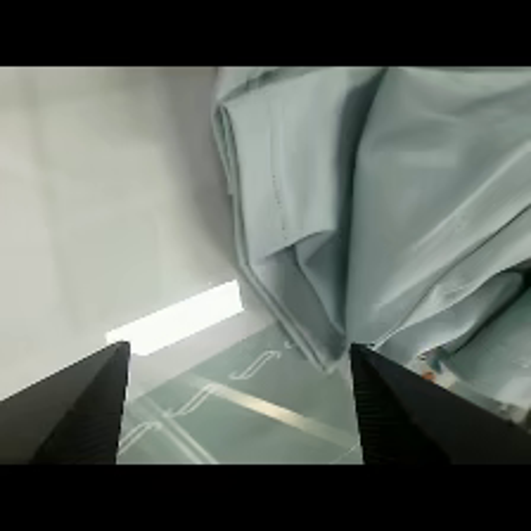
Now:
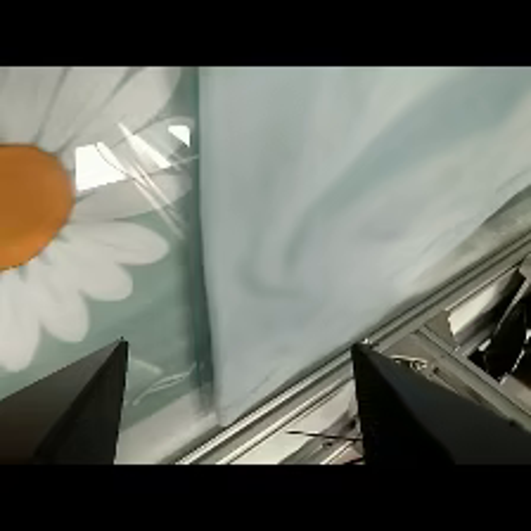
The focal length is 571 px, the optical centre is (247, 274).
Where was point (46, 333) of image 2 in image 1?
out of view
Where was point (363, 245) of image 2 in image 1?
out of view
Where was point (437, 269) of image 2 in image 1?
out of view
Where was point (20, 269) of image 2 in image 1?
out of view
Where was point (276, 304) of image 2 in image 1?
out of view
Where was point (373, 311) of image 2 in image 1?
out of view
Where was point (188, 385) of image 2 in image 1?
out of view
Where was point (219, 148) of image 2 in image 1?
out of view
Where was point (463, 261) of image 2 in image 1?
out of view
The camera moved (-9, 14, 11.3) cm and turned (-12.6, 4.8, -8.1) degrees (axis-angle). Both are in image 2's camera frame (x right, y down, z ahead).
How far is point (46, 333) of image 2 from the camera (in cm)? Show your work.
Same point in image 1: out of view, so can't triangulate
Depth: about 18.7 cm
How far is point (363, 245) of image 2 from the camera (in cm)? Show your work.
Same point in image 1: out of view, so can't triangulate
Depth: about 30.7 cm
